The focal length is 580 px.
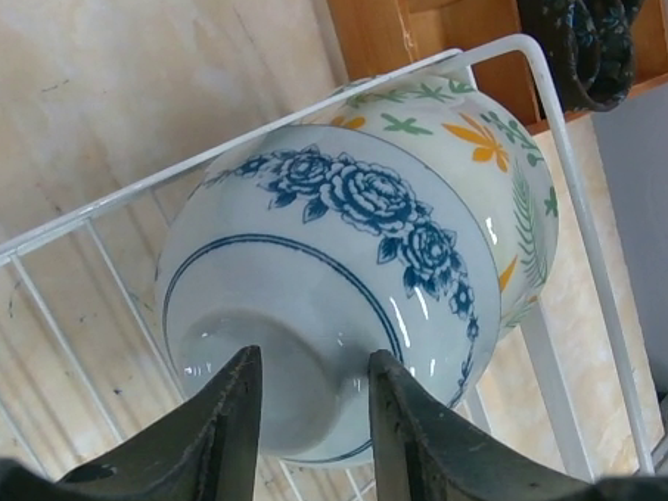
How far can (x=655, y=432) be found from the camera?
1.693ft

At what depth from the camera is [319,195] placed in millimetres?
152

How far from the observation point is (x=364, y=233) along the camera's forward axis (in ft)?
0.490

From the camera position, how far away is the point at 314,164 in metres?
0.159

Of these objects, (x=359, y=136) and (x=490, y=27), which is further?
(x=490, y=27)

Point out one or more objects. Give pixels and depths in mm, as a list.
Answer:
- blue-flowered bowl [350, 233]: 148 mm

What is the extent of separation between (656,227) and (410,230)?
1.500 feet

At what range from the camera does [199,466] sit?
7.8 cm

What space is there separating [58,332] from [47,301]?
1.3 cm

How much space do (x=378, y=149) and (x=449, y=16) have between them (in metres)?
0.231

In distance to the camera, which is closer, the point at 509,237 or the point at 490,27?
the point at 509,237

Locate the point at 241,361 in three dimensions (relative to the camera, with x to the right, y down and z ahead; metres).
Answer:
(-0.022, 0.026, 0.131)

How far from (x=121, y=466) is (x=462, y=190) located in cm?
13.0

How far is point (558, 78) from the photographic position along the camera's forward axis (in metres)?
0.328

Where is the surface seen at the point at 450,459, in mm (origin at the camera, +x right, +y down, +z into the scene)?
(16, 29, 79)

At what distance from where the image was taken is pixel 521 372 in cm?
40.9

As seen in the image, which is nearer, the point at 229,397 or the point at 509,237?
the point at 229,397

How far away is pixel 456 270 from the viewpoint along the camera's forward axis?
159mm
